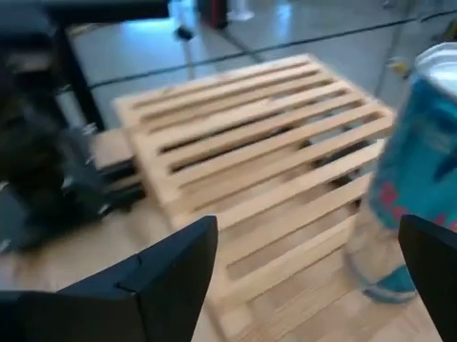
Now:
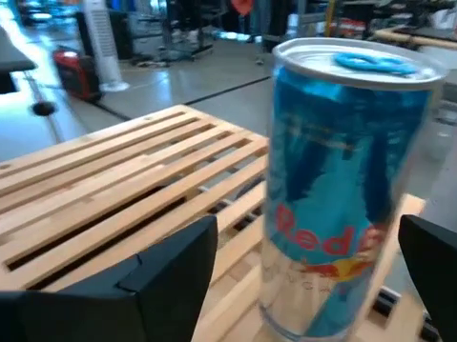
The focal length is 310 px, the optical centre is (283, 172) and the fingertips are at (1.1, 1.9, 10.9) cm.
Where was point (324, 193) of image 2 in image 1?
[429, 184]
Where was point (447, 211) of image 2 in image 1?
out of view
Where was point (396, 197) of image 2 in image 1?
out of view
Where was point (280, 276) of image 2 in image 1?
[369, 234]
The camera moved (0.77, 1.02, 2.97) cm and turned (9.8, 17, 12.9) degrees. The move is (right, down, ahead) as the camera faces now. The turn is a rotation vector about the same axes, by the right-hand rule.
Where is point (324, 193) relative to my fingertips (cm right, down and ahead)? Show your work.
In image 1: (429, 184)
Lens distortion: small
Without the rotation = (429, 184) rotated by (-9.8, -17, -12.9) degrees = (334, 214)
Parallax in y = 214 - 193 = 21 px
Pixels from centre = 214 - 172 = 42 px
Depth = (focal length × move down - pixels from centre × move ahead) / parallax = (310 × 1.02 - 42 × 2.97) / 21 = (316.2 - 124.74) / 21 = 191.46 / 21 = 9.1 cm
Right of the camera = (x - centre x) × depth / focal length = (324 - 283) × 9.1 / 310 = 1.2 cm
Down from the camera = (y - centre y) × depth / focal length = (193 - 172) × 9.1 / 310 = 0.6 cm
Offset = (right, down, depth) - fingertips = (1.2, 0.6, 9.1) - (1.1, 1.9, 10.9) = (0.1, -1.3, -1.8) cm
Between the fingers? maybe
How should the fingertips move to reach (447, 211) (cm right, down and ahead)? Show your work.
In image 1: out of view, so can't triangulate
Depth by eye ≈ 14.5 cm
Right of the camera = (x - centre x) × depth / focal length = (447 - 283) × 14.5 / 310 = 7.7 cm
Down from the camera = (y - centre y) × depth / focal length = (211 - 172) × 14.5 / 310 = 1.8 cm
Offset = (right, down, depth) - fingertips = (7.7, 1.8, 14.5) - (1.1, 1.9, 10.9) = (6.6, -0.1, 3.6) cm
Between the fingers? no
